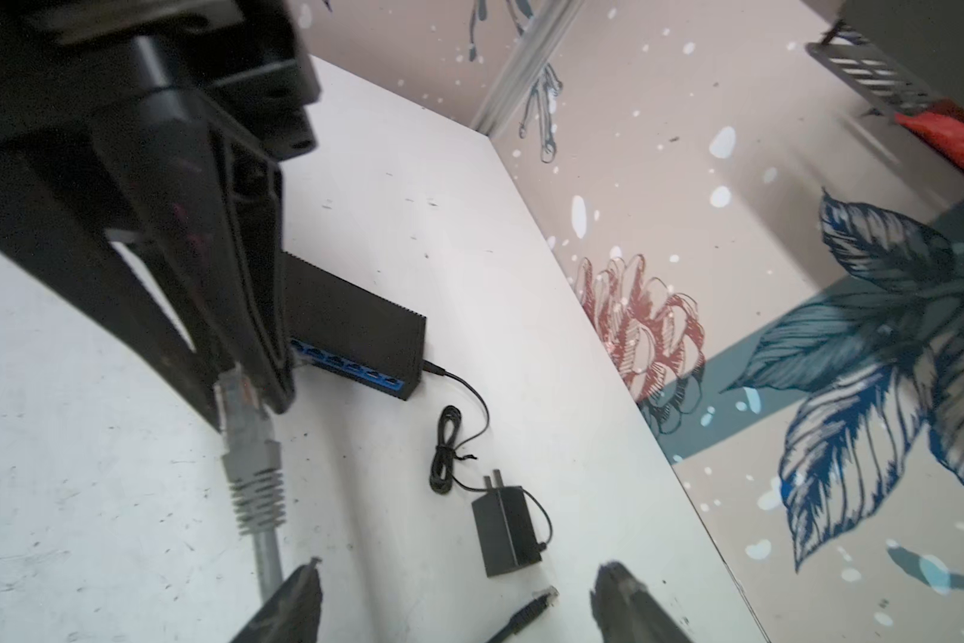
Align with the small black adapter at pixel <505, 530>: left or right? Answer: right
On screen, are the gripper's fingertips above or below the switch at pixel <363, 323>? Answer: below
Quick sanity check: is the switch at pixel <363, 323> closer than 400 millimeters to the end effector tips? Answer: yes
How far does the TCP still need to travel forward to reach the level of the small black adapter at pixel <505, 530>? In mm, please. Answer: 129
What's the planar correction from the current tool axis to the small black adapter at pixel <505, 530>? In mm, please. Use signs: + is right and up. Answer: [31, -133]
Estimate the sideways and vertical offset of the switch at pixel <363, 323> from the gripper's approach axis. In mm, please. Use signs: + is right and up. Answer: [-71, -31]
